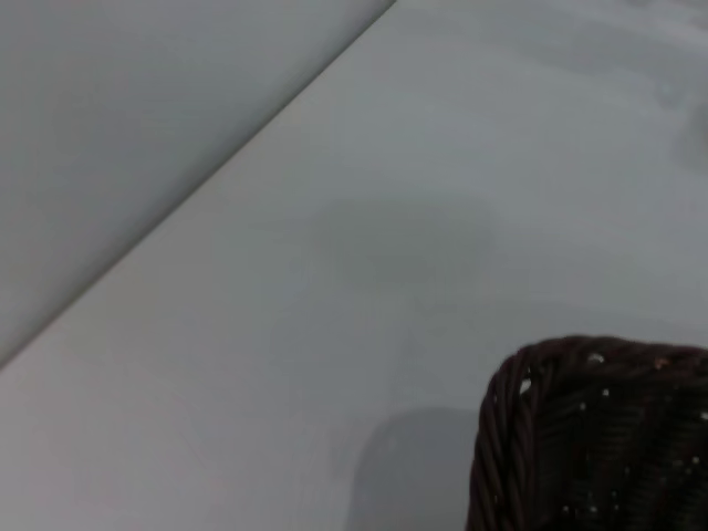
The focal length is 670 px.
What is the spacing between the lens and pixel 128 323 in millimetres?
346

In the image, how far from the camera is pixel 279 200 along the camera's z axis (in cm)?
39.5

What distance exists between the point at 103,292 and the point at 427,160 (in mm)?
200

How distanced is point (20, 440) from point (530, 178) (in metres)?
0.301

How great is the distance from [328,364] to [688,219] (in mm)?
223

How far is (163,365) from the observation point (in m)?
0.332

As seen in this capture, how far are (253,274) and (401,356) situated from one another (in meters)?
0.093

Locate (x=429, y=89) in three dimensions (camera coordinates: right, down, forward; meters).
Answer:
(0.055, -0.118, 0.445)

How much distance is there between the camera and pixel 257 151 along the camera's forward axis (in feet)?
1.368

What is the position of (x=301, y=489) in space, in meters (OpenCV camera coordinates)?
(-0.020, 0.097, 0.298)

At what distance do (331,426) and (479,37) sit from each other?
0.987 feet

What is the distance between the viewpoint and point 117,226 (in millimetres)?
366

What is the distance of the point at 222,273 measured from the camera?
1.199 feet

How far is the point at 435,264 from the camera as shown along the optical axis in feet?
1.190

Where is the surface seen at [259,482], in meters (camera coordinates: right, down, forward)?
(-0.039, 0.095, 0.300)

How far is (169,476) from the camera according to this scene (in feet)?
0.989

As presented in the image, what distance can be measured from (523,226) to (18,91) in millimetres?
257

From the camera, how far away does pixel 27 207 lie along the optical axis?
0.302 m
